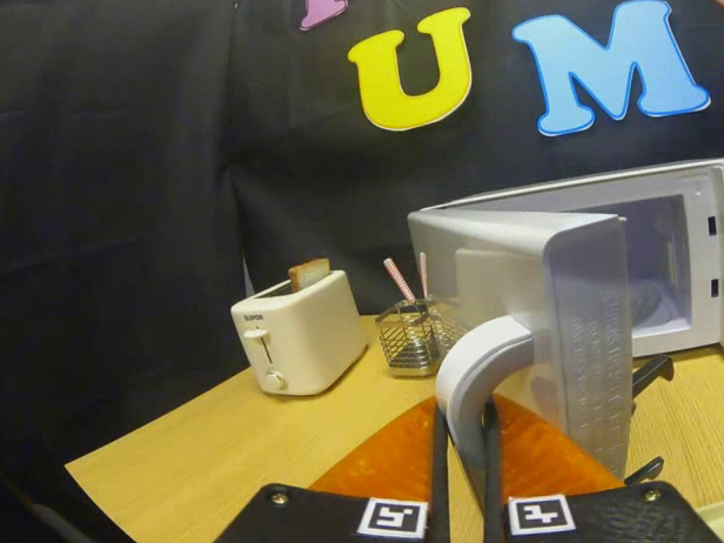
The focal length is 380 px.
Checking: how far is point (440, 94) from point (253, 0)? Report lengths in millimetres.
roughly 833 millimetres

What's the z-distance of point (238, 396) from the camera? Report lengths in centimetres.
roughly 56.6 centimetres

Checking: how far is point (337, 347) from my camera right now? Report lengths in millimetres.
roughly 551 millimetres

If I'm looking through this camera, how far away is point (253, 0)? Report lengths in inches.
roughly 36.3 inches

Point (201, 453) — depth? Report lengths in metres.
roughly 0.413 metres

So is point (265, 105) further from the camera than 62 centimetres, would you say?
yes

